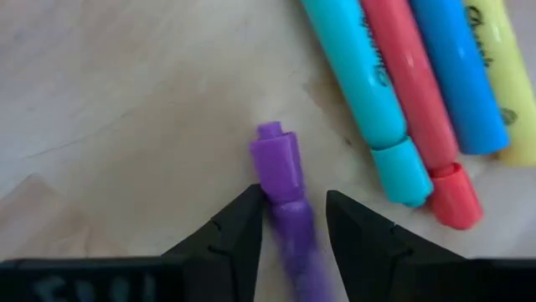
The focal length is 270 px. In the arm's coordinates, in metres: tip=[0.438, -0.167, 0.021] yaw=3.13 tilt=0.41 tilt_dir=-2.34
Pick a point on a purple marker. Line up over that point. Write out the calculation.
Purple marker: at (285, 189)
Going straight down, the gripper lands at: (295, 200)
Error right in the image: about -0.008 m
Error up in the image: about 0.008 m
Image right, in the arm's axes = (cos(yaw), sin(yaw)) = (cos(3.13), sin(3.13)) = (-1.000, 0.012)
Image up, in the arm's axes = (-sin(yaw), cos(yaw)) = (-0.012, -1.000)
Move = error right * image right + error up * image up = -0.008 * (-1.000, 0.012) + 0.008 * (-0.012, -1.000) = (0.008, -0.008) m
New position = tip + move = (0.438, -0.167) + (0.008, -0.008) = (0.446, -0.175) m
Distance to move = sqrt(0.008^2 + (-0.008)^2) = 0.011 m
Already lined up (within 0.02 m)? 0.011 < 0.02, so yes
